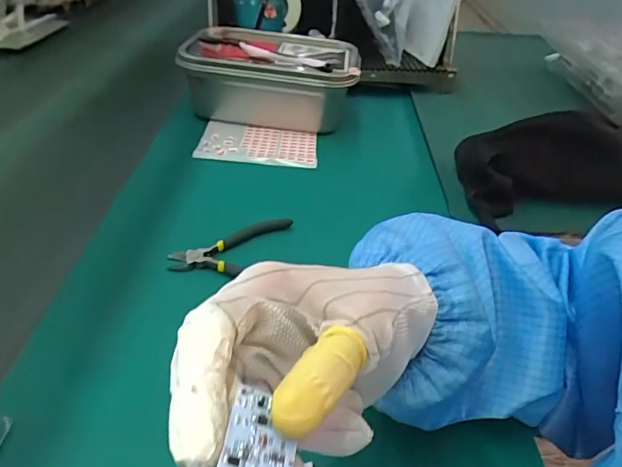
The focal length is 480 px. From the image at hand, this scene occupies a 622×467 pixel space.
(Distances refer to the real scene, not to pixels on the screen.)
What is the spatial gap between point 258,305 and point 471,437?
0.195 meters

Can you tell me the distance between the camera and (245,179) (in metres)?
0.587

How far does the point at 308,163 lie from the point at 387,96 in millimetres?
250

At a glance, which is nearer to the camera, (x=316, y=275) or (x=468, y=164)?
(x=316, y=275)

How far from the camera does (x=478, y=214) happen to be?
1.679 ft

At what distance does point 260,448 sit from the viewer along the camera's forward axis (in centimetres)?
15.1

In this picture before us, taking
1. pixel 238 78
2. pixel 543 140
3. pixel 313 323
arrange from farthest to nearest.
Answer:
pixel 238 78 → pixel 543 140 → pixel 313 323

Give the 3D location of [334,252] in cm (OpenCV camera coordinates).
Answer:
(3.3, 2.6, 65.5)

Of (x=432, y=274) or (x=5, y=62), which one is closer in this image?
(x=432, y=274)

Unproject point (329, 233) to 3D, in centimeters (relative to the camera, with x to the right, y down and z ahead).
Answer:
(2.5, 0.0, 64.4)

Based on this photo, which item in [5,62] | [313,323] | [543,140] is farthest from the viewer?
[5,62]

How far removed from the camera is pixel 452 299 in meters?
0.248

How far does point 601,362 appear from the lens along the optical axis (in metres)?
0.313

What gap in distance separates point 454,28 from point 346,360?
2.538 feet

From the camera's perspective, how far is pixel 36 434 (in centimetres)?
29.8

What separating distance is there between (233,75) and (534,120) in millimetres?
358

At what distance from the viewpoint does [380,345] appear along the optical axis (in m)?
0.180

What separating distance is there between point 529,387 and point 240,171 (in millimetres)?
403

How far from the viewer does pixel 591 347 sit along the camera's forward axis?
0.307m

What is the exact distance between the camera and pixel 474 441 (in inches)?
11.72

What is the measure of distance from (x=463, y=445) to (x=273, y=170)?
0.388 meters

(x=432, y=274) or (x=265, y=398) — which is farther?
(x=432, y=274)

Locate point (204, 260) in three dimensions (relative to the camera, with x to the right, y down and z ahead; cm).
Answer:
(-9.6, 2.4, 43.0)
